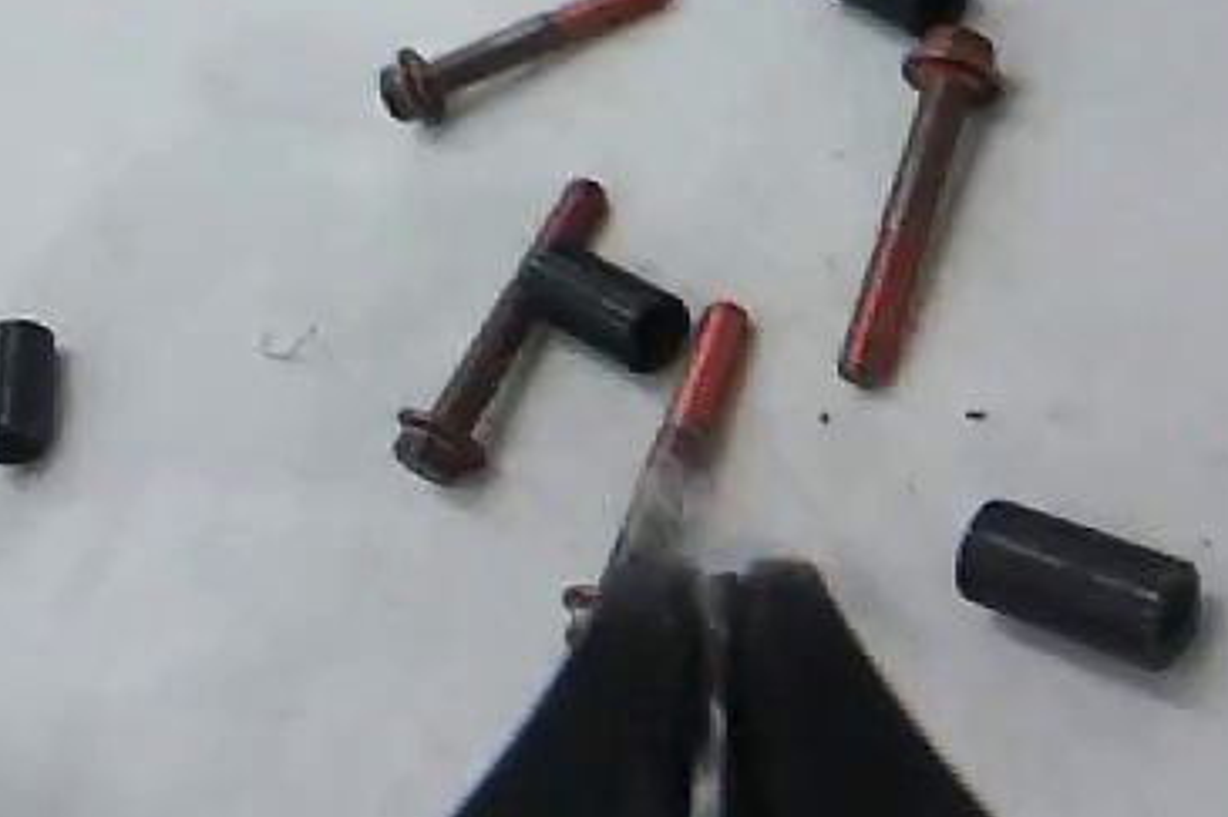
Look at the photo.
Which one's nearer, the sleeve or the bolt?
sleeve

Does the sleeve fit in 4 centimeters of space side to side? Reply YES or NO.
YES

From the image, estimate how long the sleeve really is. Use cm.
3.8

